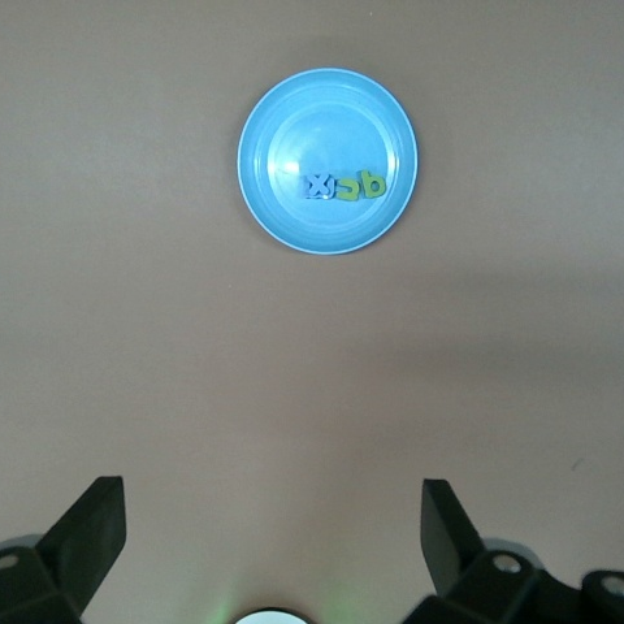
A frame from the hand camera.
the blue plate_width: 0.20 metres
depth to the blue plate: 0.57 metres
